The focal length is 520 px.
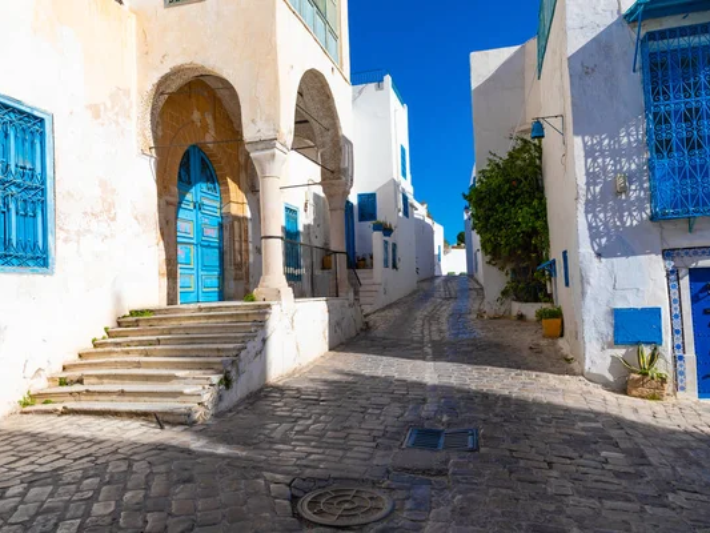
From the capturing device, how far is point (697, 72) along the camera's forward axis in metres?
6.49

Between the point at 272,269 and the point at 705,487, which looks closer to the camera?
the point at 705,487

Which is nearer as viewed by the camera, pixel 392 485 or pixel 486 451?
pixel 392 485

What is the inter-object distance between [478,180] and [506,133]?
154 centimetres

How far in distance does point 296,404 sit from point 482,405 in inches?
82.0

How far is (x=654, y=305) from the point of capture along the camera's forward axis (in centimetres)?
655

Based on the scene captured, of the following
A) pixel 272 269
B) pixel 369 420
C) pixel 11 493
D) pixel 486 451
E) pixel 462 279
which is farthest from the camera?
pixel 462 279

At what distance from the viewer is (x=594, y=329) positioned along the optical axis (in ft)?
22.1

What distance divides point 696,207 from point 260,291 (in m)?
5.84

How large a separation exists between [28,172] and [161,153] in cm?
293

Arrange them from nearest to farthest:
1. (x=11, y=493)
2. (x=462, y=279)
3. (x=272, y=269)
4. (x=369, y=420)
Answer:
1. (x=11, y=493)
2. (x=369, y=420)
3. (x=272, y=269)
4. (x=462, y=279)

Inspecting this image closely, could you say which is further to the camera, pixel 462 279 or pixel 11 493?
pixel 462 279

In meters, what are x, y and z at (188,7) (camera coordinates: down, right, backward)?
(-3.97, -2.55, -7.99)

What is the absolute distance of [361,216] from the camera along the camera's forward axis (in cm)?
1761

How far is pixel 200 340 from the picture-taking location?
673cm

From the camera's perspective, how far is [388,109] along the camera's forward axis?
18.0 m

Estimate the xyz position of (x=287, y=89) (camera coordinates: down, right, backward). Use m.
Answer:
(-2.67, -1.03, -7.88)

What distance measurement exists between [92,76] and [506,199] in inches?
341

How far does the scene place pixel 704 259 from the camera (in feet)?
21.2

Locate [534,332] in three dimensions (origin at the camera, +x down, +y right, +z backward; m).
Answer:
(1.29, 3.52, -10.17)

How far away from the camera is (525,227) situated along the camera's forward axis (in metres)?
11.1

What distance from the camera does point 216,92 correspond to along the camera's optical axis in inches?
398

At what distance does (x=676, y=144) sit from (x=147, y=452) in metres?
6.84
